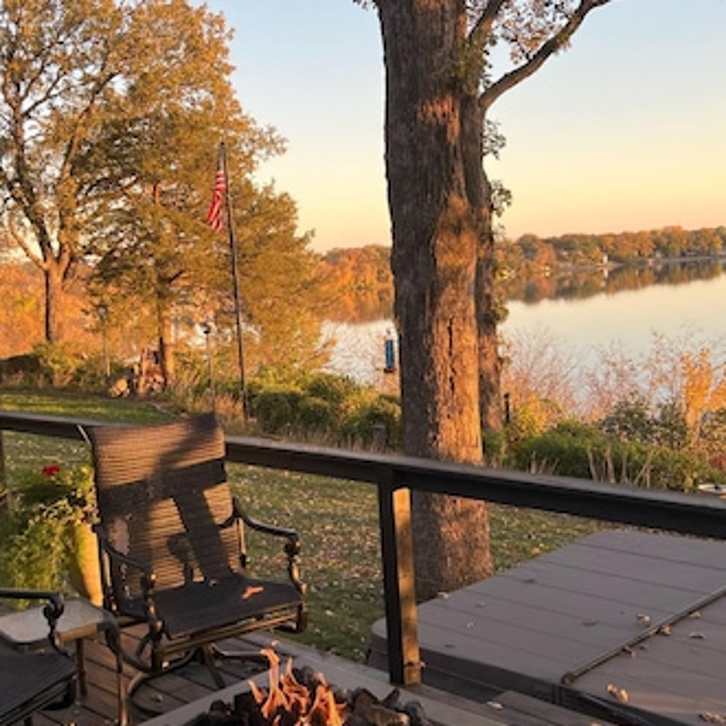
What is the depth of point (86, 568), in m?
4.254
